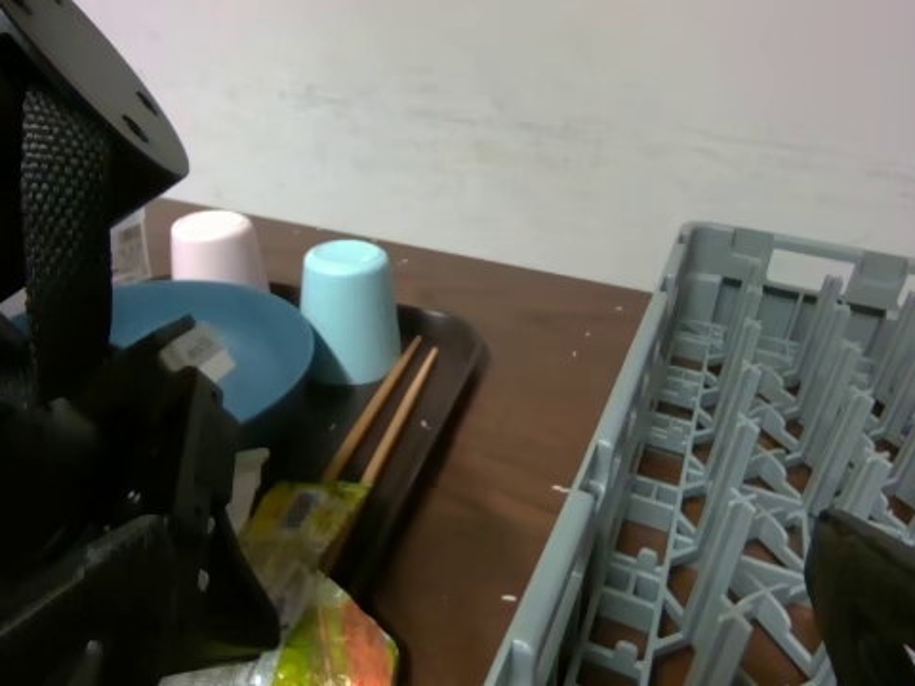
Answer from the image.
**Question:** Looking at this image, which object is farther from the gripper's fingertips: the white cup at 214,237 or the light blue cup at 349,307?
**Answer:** The white cup

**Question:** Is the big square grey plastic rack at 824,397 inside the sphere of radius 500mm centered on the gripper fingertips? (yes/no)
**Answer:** Yes

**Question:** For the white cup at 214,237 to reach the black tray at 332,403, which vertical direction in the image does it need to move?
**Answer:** Down

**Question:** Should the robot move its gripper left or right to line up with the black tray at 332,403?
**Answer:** Left

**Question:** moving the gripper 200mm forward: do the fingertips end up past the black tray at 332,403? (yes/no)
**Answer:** No

